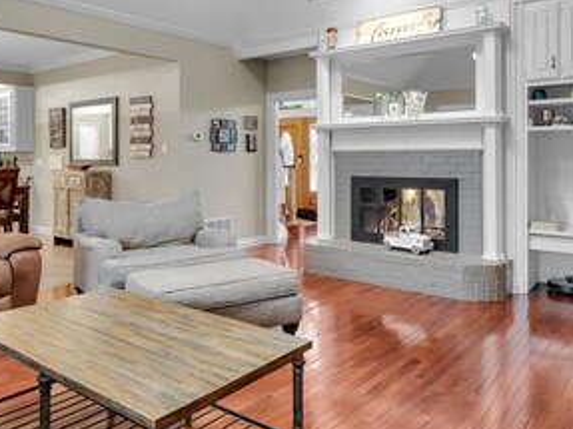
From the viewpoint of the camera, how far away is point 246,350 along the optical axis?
208 cm

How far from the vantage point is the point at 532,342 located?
382 cm

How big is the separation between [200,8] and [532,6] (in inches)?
128

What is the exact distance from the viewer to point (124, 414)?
5.19 ft

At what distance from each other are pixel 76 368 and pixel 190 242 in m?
2.83

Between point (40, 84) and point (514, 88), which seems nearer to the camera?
point (514, 88)

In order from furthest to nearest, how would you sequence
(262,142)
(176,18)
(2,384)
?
(262,142)
(176,18)
(2,384)

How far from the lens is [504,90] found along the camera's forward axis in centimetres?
498

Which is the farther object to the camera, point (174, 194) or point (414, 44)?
point (174, 194)

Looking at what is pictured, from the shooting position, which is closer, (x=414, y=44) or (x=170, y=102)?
(x=414, y=44)

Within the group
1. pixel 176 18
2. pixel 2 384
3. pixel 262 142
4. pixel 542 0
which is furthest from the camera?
pixel 262 142

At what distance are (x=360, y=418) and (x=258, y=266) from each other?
4.30 ft

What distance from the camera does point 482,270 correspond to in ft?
15.6

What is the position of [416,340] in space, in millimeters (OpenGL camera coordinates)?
(829, -815, -3777)

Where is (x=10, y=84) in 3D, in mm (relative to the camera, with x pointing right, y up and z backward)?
(-4352, 2039, -7846)

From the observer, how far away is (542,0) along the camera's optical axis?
4.77 metres

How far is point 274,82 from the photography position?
7.25 m

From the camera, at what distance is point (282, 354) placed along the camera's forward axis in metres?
2.06

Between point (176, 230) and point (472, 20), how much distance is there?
10.9ft

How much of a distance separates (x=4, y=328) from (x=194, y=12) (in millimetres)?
4517

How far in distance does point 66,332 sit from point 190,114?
14.6 ft

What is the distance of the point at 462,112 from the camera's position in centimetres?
519

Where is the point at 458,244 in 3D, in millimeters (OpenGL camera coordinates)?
(1583, -258, -5354)
